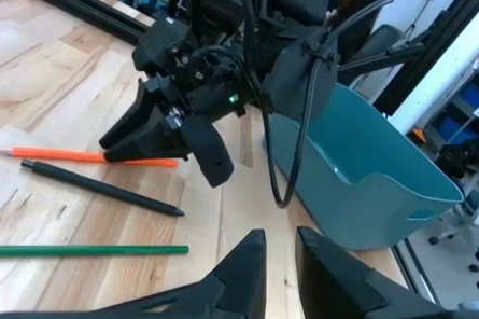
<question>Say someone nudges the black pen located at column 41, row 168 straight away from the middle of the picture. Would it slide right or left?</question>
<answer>left</answer>
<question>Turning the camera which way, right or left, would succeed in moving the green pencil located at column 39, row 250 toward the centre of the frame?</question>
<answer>left</answer>
